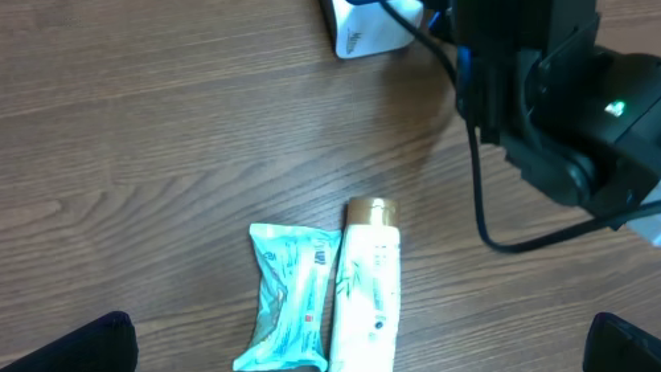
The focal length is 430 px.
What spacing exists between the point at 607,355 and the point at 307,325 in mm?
310

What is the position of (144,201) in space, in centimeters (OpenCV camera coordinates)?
(-17.2, 1.5, 40.8)

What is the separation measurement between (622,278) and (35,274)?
1.876ft

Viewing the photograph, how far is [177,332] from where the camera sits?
0.389 m

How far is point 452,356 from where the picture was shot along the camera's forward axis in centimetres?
40.6

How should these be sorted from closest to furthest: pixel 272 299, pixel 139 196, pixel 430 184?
1. pixel 272 299
2. pixel 139 196
3. pixel 430 184

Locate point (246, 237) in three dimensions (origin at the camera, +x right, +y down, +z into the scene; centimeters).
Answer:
(-7.9, 4.9, 41.0)

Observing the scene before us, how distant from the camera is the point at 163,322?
389 millimetres

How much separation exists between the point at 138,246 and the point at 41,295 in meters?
0.088

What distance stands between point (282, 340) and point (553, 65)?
0.945 feet

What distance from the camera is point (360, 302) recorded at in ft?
1.199

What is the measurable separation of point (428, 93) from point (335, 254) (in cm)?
20.3

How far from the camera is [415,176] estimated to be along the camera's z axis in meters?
0.438

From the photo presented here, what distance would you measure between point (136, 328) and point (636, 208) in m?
0.387

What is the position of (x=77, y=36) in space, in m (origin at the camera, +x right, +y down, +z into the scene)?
(-0.250, -0.148, 0.434)

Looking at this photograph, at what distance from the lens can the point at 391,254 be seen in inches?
14.60

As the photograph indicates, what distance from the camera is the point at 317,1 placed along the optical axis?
0.466 m

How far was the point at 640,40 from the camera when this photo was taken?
1.638 feet

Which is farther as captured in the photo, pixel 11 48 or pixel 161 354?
pixel 11 48

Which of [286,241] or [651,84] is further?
[286,241]

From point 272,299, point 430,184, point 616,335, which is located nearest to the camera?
point 616,335

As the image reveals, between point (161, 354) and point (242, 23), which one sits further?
point (242, 23)

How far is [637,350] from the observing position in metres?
0.071
